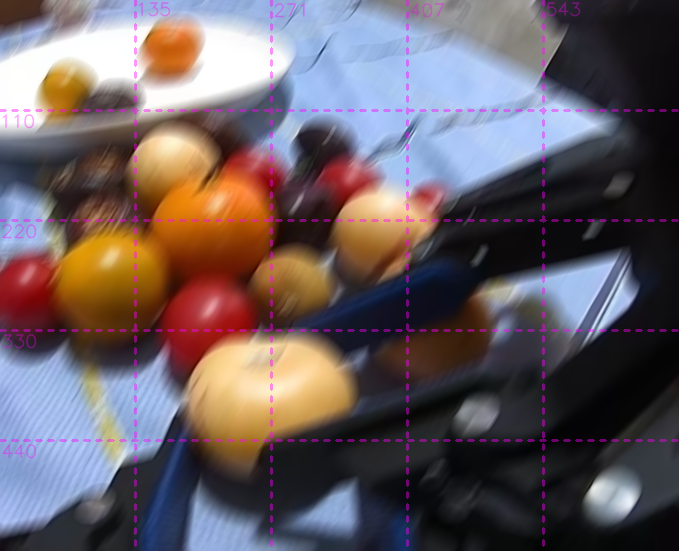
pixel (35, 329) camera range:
125mm
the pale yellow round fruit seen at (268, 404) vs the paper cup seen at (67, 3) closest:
The pale yellow round fruit
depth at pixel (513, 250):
121mm
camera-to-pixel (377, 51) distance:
451mm
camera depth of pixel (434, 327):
131mm
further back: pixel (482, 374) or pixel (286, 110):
Pixel (286, 110)
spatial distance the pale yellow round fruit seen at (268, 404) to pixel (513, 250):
79mm
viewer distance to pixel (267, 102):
301mm
